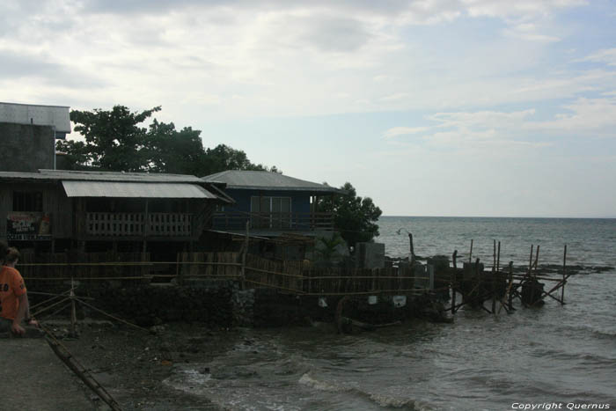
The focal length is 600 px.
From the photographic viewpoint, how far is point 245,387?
1662 cm

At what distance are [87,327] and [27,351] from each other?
31.3 ft

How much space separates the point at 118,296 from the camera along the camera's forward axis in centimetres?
2270

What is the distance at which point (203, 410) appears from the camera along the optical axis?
561 inches

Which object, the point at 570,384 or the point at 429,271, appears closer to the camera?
the point at 570,384

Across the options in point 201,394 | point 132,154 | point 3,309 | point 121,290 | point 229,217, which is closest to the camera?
point 3,309

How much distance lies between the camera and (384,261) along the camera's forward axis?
31750mm

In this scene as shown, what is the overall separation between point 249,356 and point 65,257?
8.01 m

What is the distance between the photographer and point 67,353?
9.51 meters

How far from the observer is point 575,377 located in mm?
20625

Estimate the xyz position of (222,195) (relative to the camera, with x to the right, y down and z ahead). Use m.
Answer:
(-4.28, -0.48, 29.97)

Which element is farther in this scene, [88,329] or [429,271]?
[429,271]

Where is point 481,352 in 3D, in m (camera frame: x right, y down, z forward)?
(6.89, 5.83, 23.81)

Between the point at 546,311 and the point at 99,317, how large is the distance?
2584 centimetres

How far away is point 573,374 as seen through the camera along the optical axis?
21.0 meters

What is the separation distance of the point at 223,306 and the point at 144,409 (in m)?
10.2

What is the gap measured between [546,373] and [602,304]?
852 inches

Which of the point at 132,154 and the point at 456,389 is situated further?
the point at 132,154

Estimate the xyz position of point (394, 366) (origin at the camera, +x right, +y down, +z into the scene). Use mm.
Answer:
(2959, 5497, 20500)

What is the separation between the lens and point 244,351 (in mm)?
20641

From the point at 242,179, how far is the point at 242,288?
41.8 feet

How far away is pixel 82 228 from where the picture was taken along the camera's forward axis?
985 inches

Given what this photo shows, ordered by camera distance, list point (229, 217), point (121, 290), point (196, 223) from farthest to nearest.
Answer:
point (229, 217) > point (196, 223) > point (121, 290)
